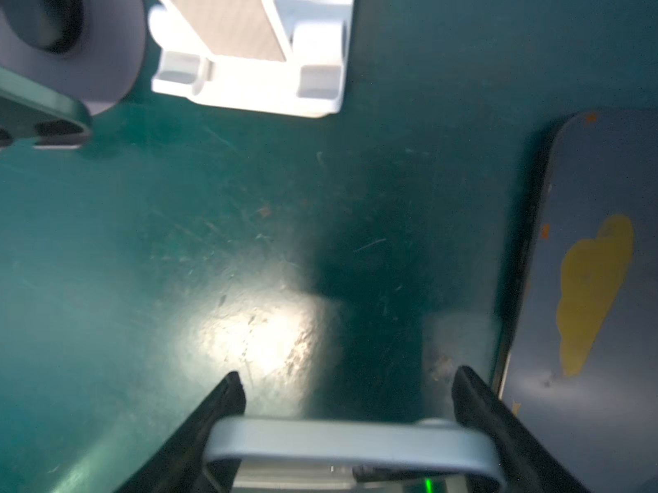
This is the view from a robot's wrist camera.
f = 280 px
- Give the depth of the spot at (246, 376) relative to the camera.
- That's 143 millimeters.
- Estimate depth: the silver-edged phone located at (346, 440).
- Roughly 70 millimeters from the viewpoint.
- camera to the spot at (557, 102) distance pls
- Estimated at 90 millimeters.
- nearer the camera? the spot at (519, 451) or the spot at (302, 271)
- It looks like the spot at (519, 451) is nearer.
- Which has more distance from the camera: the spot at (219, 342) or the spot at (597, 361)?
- The spot at (219, 342) is deeper.
